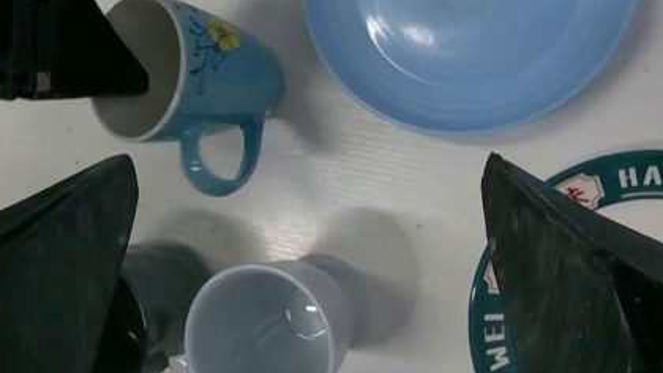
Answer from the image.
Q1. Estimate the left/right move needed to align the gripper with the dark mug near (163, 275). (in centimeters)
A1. 10 cm left, roughly.

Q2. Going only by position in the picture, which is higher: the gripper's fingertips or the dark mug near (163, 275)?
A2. The gripper's fingertips are higher in the picture.

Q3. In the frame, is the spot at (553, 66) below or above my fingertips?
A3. The spot at (553, 66) appears above the fingertips in the frame.

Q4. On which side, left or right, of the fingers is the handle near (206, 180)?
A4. My answer: left.

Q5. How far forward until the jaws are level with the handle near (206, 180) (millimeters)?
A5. Approx. 105 mm.

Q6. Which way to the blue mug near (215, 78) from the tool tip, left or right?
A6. Should be left.

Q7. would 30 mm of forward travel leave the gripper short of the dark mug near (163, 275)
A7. yes

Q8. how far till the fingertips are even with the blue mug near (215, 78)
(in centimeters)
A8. About 15 cm, forward only.

